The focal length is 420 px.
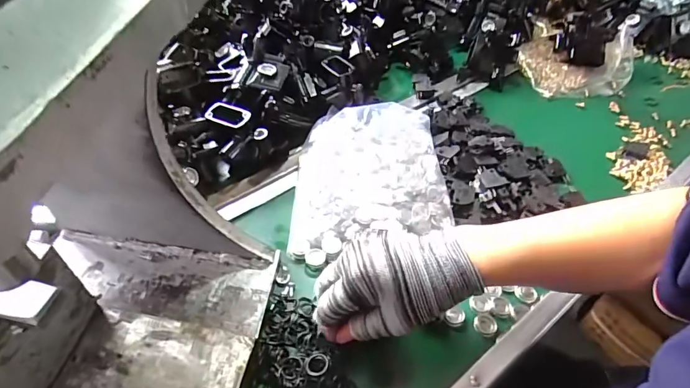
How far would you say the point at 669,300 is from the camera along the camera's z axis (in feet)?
0.94

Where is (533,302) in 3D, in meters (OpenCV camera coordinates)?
(0.168, 0.097, 0.375)

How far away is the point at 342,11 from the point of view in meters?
0.68

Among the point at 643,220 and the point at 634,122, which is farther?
the point at 634,122

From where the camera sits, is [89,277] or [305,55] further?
[305,55]

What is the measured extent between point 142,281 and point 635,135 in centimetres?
59.3

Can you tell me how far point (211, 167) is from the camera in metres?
0.45

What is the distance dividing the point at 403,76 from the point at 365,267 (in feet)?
1.31

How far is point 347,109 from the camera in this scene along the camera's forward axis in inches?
19.06

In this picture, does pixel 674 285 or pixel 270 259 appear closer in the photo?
pixel 674 285

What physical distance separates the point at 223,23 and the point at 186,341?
471mm

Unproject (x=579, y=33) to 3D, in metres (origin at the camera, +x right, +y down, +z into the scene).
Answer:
(0.334, -0.229, 0.600)

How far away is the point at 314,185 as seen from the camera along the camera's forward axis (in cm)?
43.8

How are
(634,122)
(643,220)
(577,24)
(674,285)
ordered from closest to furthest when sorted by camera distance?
(674,285), (643,220), (634,122), (577,24)

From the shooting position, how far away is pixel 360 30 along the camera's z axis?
0.60m

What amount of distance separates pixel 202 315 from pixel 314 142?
0.22m

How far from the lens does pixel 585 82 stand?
608 millimetres

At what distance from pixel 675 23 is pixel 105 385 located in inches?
33.33

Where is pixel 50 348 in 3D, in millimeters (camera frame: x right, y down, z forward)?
(-190, 100, 271)

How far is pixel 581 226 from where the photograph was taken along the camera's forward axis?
1.069 feet

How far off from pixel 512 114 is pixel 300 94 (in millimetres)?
300

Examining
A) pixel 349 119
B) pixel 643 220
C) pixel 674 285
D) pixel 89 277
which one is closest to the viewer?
pixel 674 285

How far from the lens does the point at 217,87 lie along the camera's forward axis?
48.2 cm
